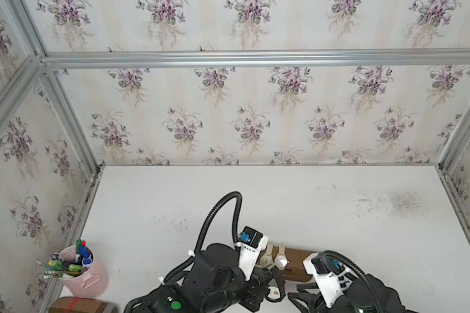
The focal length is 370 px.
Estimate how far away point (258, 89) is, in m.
1.061
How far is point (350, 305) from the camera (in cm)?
62.9
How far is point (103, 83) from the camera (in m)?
1.021
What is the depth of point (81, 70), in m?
0.992
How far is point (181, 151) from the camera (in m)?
1.208
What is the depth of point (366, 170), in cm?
124.3
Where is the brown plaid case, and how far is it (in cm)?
(77, 311), 87.1 cm
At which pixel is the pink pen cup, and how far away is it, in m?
(84, 276), 0.847 m
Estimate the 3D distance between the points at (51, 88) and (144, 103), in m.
0.237
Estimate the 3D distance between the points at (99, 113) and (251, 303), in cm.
76.6
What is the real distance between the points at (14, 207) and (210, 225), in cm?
59.8
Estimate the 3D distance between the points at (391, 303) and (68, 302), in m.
0.742
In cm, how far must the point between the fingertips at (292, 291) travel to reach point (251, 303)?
9.6
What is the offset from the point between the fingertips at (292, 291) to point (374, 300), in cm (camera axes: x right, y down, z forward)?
10.3, -3.3, -19.1
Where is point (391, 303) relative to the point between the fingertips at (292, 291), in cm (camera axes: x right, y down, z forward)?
12.4, -3.1, -20.1
